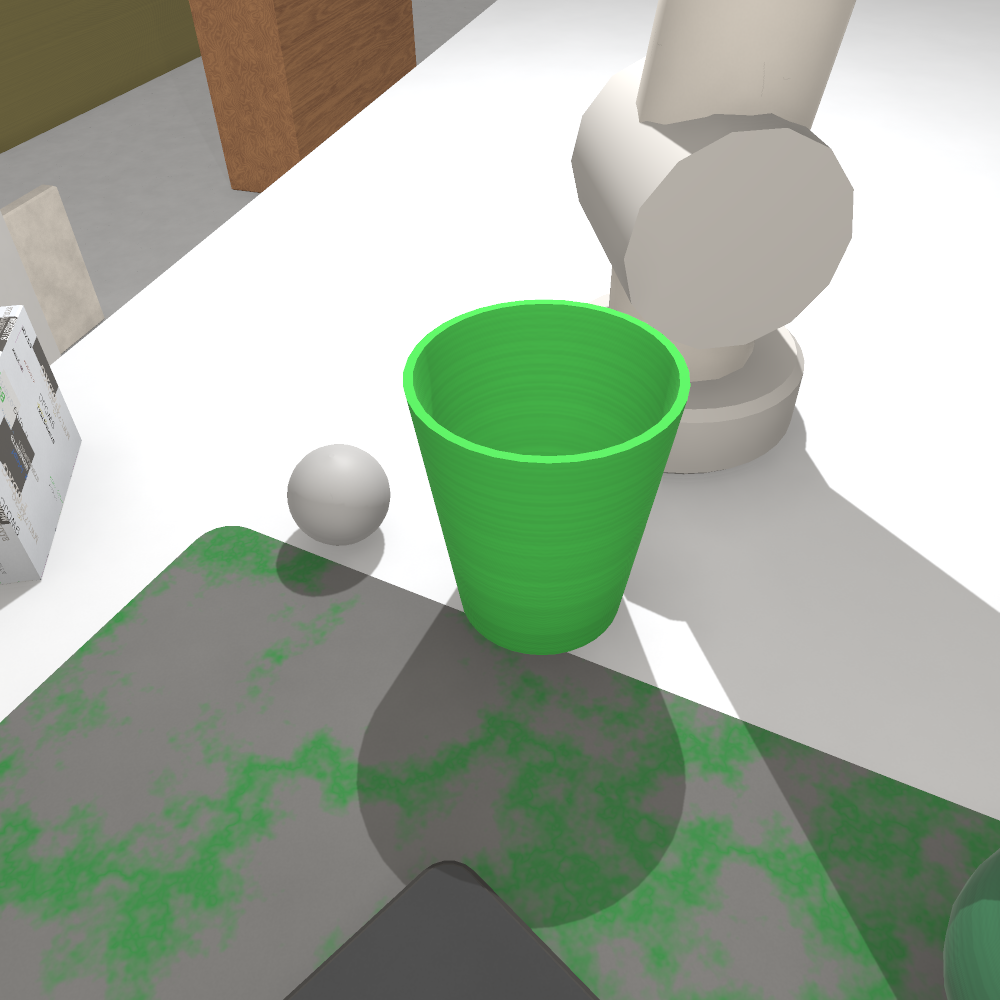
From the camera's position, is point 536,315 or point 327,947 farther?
point 536,315

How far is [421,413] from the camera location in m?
0.247

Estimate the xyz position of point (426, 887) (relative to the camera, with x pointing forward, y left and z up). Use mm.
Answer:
(238, 20, -106)

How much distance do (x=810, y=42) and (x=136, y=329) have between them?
0.359m

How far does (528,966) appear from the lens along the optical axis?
223mm

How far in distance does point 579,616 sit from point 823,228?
0.165m

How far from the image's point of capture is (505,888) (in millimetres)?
246

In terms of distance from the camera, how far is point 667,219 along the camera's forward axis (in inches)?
11.88

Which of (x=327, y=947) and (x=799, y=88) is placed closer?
(x=327, y=947)

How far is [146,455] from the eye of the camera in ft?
1.289

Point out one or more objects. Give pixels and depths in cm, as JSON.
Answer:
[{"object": "cup", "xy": [534, 512], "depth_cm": 24.6}]

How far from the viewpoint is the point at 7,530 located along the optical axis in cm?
31.8

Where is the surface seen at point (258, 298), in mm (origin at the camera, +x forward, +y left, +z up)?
(496, 138, 115)

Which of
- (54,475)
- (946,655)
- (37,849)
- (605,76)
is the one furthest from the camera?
(605,76)

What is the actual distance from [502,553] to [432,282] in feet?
0.935

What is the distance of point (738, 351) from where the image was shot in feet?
1.204

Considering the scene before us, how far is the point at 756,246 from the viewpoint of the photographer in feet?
1.030

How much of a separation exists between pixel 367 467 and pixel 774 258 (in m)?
0.170
